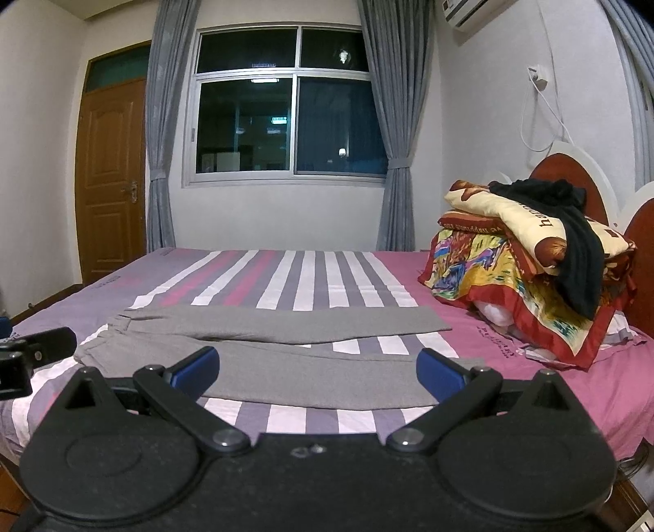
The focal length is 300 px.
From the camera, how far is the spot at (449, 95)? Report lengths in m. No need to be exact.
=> 2.0 m
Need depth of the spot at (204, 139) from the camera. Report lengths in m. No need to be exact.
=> 2.2 m
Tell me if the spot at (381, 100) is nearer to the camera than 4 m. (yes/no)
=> yes
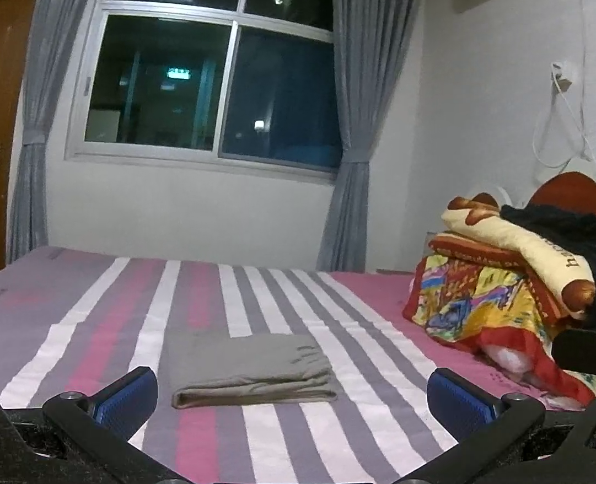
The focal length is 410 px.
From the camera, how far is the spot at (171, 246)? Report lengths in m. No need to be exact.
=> 2.3 m
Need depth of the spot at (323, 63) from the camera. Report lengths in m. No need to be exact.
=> 2.5 m
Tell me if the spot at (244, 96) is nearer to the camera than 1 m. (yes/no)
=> no
